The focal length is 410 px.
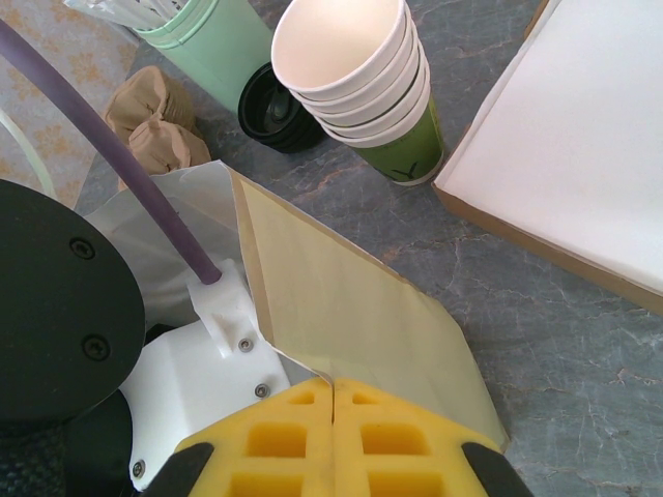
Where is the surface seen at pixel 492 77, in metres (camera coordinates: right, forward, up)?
(0.147, 0.377, 0.157)

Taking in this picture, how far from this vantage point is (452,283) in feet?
1.12

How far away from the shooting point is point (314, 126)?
41.9 centimetres

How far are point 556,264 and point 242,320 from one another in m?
0.26

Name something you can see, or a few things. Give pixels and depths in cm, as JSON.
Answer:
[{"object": "mint-green tumbler", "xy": [208, 42], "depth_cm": 39.6}, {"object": "loose black lid", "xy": [275, 109], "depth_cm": 43.6}, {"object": "white-topped box", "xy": [580, 155], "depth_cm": 27.9}, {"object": "grey table", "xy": [497, 300], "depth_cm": 32.0}]

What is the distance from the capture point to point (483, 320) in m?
0.32

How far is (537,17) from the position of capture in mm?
321

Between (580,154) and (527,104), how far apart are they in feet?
0.19

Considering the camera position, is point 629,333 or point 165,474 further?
point 629,333

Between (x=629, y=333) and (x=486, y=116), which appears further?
(x=486, y=116)

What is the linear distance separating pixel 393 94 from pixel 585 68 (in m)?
0.16

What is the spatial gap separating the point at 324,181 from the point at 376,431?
373 millimetres

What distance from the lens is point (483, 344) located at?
0.32 meters

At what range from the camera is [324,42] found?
0.27 metres

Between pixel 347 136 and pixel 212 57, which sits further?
pixel 212 57

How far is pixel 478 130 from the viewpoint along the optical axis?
0.32m

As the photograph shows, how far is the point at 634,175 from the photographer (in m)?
0.26

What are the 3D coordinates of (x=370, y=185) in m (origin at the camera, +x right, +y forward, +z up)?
(0.034, 0.403, 0.059)
